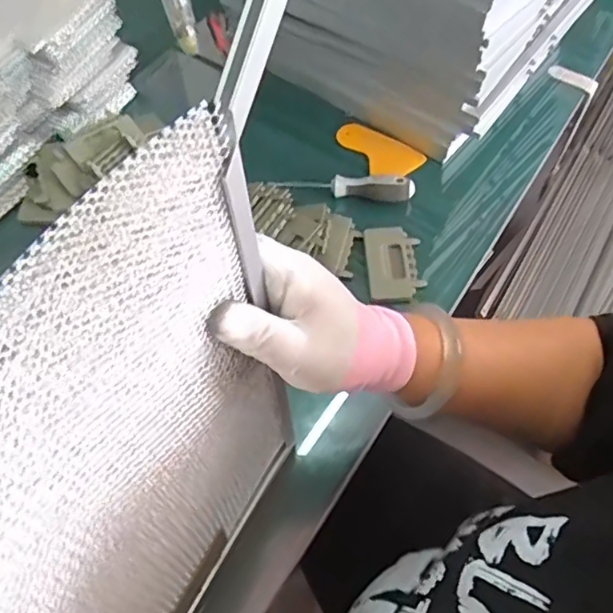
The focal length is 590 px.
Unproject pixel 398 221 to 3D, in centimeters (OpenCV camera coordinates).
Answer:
(10.3, -9.6, 65.9)

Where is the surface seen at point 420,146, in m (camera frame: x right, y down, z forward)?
(0.131, -0.185, 0.674)

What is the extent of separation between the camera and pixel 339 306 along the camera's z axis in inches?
12.61

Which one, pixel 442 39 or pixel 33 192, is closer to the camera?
pixel 442 39

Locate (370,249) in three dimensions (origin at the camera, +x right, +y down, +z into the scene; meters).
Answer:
(0.066, -0.059, 0.604)

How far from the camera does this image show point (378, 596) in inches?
15.10

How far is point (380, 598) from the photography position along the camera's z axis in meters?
0.38

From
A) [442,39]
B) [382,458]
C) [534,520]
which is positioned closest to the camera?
[534,520]

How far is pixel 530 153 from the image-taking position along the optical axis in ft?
2.68

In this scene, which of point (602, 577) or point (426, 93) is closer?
point (602, 577)

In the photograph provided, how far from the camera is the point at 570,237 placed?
907mm

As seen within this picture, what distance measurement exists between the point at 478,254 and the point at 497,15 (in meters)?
0.35

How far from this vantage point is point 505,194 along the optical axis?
2.861 feet

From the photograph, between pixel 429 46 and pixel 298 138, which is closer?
pixel 429 46

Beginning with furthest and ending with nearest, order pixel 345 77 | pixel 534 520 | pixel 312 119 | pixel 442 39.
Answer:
pixel 312 119 > pixel 345 77 > pixel 442 39 > pixel 534 520

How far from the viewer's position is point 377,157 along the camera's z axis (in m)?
0.69

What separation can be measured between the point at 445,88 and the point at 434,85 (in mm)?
12

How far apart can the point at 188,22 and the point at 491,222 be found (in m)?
0.69

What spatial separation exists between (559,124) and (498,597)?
67.7 centimetres

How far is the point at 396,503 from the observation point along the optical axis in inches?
23.54

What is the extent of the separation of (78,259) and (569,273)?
85.2 centimetres

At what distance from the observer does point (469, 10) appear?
1.596ft

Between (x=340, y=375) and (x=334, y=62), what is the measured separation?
462 mm
